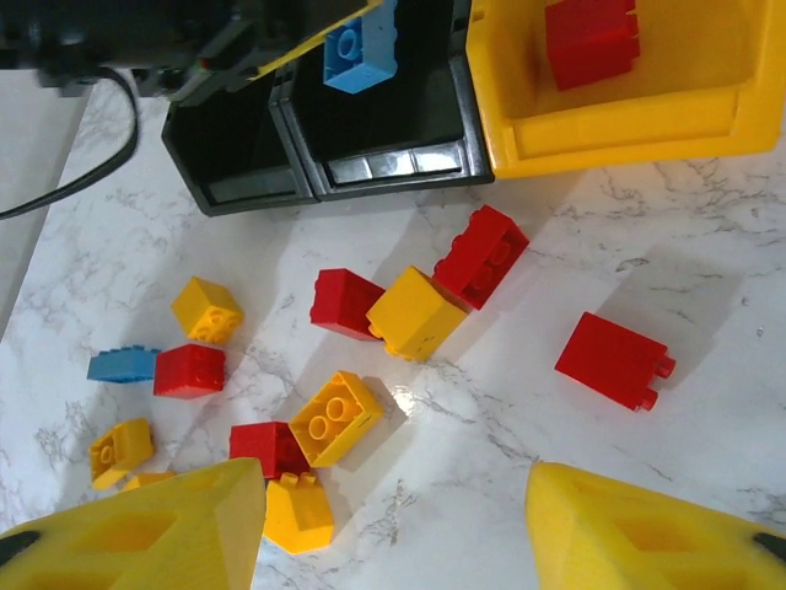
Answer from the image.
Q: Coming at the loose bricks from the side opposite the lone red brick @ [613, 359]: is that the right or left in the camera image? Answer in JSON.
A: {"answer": "left"}
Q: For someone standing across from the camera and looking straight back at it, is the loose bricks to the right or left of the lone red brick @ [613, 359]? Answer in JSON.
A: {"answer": "right"}
